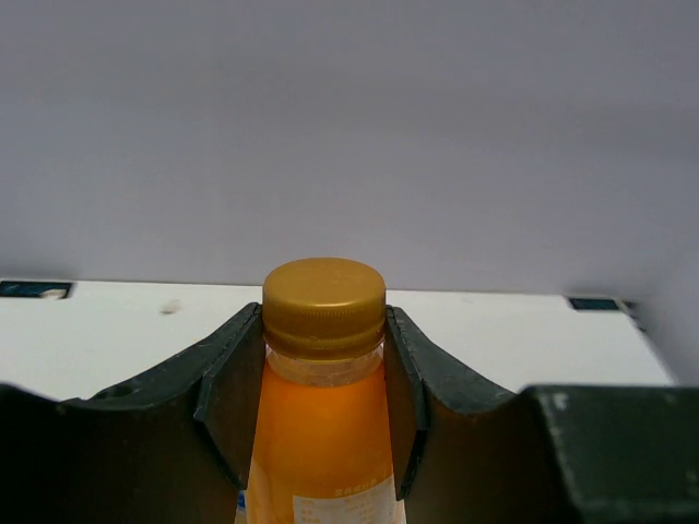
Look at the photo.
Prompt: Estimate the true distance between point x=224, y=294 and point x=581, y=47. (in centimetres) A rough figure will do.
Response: It's about 59 cm.

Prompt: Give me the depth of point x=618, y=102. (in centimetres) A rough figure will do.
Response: Close to 54 cm.

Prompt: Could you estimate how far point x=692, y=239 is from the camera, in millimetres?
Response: 739 mm, roughly.

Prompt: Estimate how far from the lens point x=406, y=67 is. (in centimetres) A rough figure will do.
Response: Its depth is about 49 cm.

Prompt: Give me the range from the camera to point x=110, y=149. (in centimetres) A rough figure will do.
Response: 53 cm from the camera.

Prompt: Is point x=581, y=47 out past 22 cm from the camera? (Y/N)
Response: Y.

